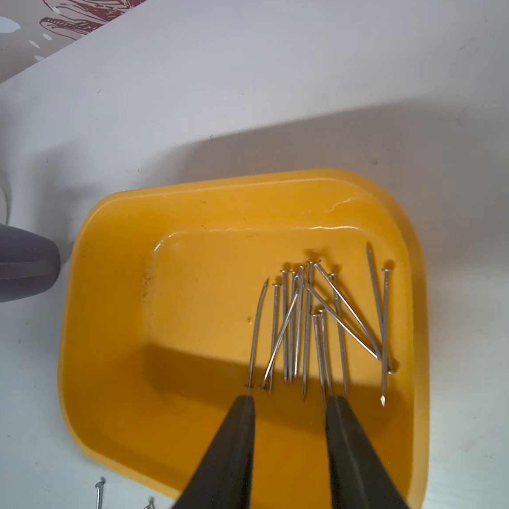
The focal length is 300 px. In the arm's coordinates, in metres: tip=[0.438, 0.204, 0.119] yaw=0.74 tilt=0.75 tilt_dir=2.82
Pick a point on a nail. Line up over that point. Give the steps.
Nail: pixel (261, 298)
Going straight down, the gripper lands at: (357, 354)
Offset right in the picture ≈ -0.069 m
Offset up in the picture ≈ 0.033 m
Picture right, in the arm's axes = (cos(yaw), sin(yaw)) = (cos(0.74), sin(0.74)) = (0.738, 0.674)
Picture up, in the arm's axes = (-sin(yaw), cos(yaw)) = (-0.674, 0.738)
Move = offset right · picture right + offset up · picture up = -0.069 · (0.738, 0.674) + 0.033 · (-0.674, 0.738) = (-0.073, -0.022) m
New position = tip + move = (0.438, 0.204) + (-0.073, -0.022) = (0.365, 0.182) m
Length of the move = √((-0.073)² + (-0.022)²) = 0.076 m
Lined up already (within 0.02 m)? 0.076 ≥ 0.02, so no
